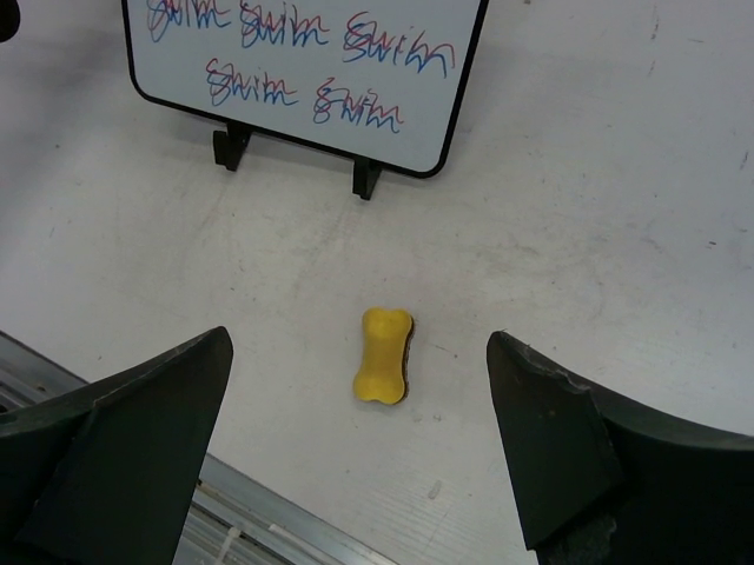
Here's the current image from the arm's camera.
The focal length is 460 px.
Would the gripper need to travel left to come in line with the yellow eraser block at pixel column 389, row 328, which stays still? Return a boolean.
false
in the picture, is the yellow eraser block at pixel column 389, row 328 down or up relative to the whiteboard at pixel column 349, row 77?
down
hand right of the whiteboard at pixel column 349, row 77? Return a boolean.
true
